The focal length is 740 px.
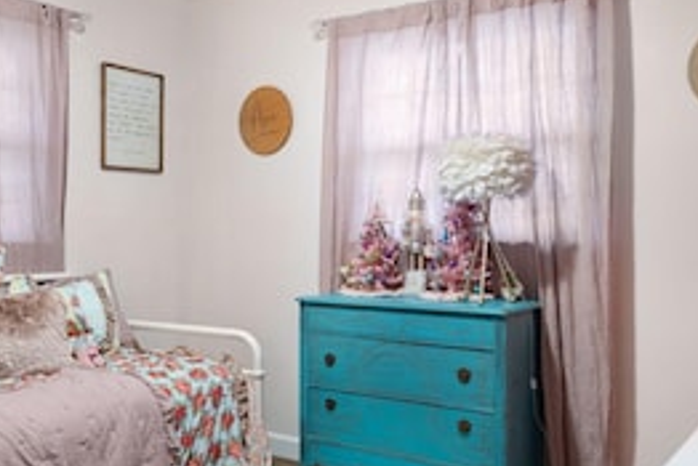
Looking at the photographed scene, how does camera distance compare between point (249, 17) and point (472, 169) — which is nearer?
point (472, 169)

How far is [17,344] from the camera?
7.78 ft

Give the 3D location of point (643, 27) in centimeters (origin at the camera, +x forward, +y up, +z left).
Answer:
(288, 76, -108)

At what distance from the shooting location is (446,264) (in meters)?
3.05

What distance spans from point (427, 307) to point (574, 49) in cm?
115

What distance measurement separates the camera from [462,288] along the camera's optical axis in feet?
9.86

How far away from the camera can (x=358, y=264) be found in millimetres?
3252

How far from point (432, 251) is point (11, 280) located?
1.68m

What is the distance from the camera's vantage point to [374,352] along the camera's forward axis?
116 inches

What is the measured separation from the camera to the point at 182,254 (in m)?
3.96

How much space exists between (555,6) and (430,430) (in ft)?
5.61

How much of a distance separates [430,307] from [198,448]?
1.01 metres

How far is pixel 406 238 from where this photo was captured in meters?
3.22

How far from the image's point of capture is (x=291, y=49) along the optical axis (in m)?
3.66

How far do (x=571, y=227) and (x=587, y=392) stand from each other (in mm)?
629

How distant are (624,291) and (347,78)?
1.51 meters

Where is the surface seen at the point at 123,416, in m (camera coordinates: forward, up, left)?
(2.12, -0.54, 0.67)

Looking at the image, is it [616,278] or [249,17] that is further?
[249,17]

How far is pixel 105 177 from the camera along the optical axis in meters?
3.47

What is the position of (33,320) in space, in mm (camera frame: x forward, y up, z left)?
(2477, -306, 1104)
